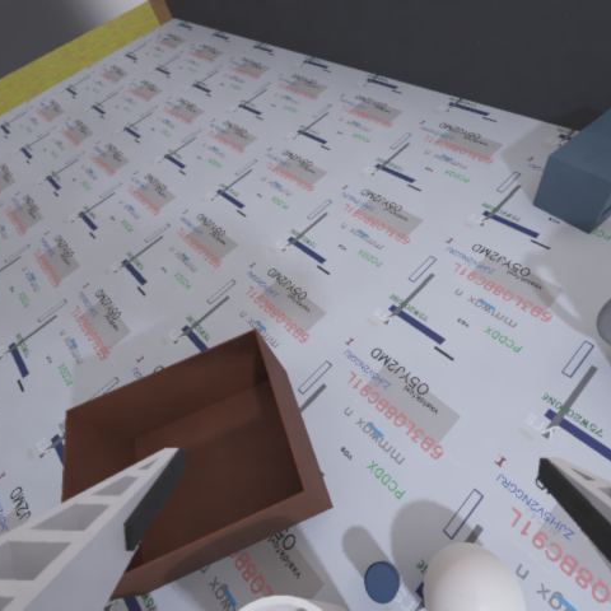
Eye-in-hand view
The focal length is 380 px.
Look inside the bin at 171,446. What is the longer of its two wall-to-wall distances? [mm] 153
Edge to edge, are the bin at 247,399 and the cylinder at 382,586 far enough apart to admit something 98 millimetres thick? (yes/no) No
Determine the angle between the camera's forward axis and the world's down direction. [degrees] 36
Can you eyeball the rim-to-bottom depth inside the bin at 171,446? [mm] 83
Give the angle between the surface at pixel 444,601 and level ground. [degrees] 39
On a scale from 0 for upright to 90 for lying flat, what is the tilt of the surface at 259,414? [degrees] 90
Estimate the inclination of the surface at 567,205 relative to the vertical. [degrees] 0
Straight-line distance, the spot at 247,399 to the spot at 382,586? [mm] 183
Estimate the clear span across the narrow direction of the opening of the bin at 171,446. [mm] 122
